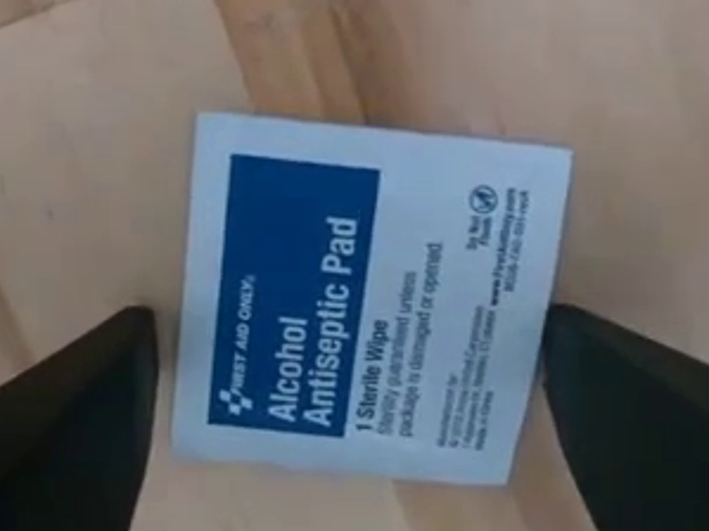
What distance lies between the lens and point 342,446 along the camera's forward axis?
11.1cm

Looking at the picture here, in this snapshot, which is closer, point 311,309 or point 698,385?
point 698,385

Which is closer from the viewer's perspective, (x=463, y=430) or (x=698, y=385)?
(x=698, y=385)

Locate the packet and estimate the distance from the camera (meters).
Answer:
(200, 337), 0.104 meters

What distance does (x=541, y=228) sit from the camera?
4.10 inches

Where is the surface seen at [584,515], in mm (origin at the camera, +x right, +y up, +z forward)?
(33, -37, 119)

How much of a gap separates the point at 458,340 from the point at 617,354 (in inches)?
0.91

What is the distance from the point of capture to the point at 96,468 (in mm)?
80

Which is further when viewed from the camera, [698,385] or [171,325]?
[171,325]

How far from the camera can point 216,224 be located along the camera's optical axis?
0.099 meters

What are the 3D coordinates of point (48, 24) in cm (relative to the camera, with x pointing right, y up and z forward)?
(-3.8, 3.0, 9.0)

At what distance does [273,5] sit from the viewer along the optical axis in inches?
3.62

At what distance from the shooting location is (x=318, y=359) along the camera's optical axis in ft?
0.349

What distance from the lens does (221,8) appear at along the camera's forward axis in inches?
3.60

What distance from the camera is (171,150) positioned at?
9.6cm
